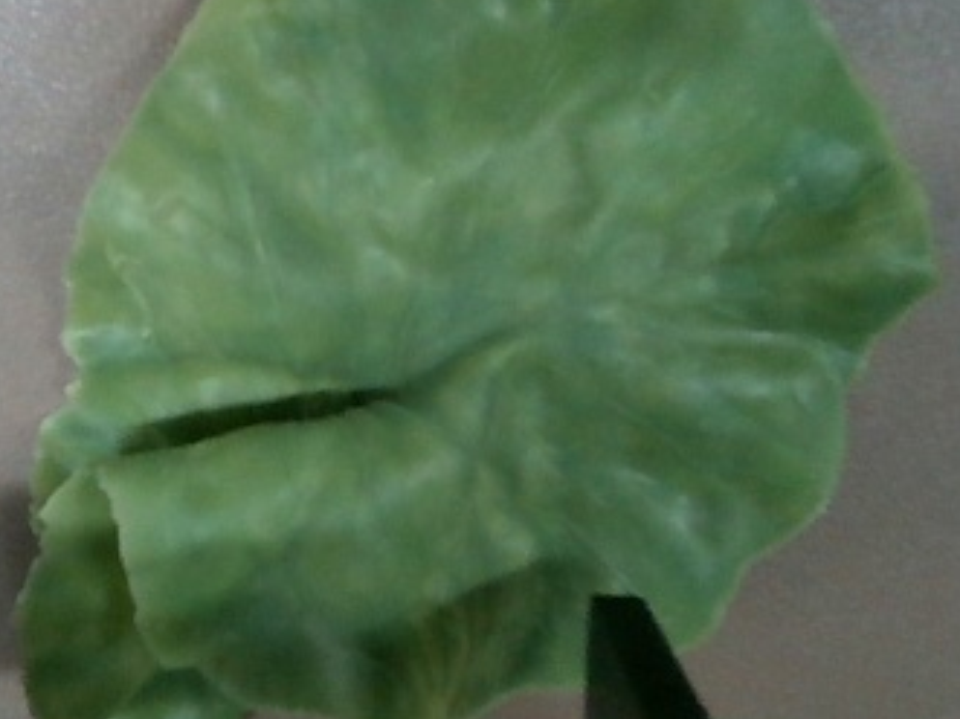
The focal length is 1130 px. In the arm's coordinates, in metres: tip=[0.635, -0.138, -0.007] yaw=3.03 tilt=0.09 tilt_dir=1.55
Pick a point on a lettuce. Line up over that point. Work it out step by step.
Lettuce: pixel (503, 239)
Where the gripper would land: (277, 654)
Offset right in the image ≈ 0.031 m
Offset up in the image ≈ 0.063 m
Image right, in the arm's axes = (cos(yaw), sin(yaw)) = (cos(3.03), sin(3.03)) = (-0.994, 0.111)
Image up, in the arm's axes = (-sin(yaw), cos(yaw)) = (-0.111, -0.994)
Move = offset right × image right + offset up × image up = 0.031 × (-0.994, 0.111) + 0.063 × (-0.111, -0.994) = (-0.038, -0.059) m
New position = tip + move = (0.635, -0.138) + (-0.038, -0.059) = (0.597, -0.197) m
Length of the move = √((-0.038)² + (-0.059)²) = 0.070 m
Lined up before moving (within 0.02 m)? 0.070 ≥ 0.02, so no
